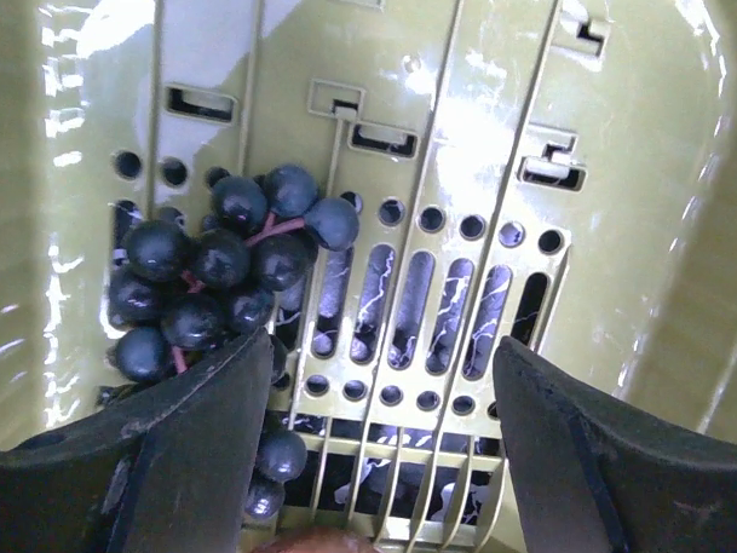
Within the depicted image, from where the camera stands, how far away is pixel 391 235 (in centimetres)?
19.7

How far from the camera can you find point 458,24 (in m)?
0.17

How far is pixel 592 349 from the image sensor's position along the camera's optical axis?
215 mm

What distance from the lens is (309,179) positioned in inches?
7.17

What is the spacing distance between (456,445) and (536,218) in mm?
106

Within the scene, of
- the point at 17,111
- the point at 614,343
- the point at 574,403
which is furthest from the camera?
the point at 614,343

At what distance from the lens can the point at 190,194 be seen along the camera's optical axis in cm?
19.1

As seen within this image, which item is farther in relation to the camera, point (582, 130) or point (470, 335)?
point (470, 335)

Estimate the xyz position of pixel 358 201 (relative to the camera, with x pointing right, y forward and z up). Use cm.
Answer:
(-0.3, 19.2, 2.7)

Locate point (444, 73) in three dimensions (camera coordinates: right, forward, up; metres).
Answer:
(0.026, 0.176, 0.069)

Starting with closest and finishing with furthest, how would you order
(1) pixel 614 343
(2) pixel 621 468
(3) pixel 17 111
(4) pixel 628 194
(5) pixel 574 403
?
1. (2) pixel 621 468
2. (5) pixel 574 403
3. (3) pixel 17 111
4. (4) pixel 628 194
5. (1) pixel 614 343

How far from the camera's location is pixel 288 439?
188 millimetres

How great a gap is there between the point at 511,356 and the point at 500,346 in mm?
13

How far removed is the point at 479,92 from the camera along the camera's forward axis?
0.18 metres

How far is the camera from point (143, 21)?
172 mm

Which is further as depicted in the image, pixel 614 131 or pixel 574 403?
pixel 614 131

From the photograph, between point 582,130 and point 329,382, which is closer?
point 582,130

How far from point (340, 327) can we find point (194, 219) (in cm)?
6.9

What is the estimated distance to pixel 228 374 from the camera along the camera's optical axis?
11.2 centimetres

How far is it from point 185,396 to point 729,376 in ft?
0.58

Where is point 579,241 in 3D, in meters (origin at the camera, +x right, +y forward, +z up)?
(0.081, 0.199, 0.014)

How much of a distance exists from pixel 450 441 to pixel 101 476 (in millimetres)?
185

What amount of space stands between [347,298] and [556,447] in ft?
0.41
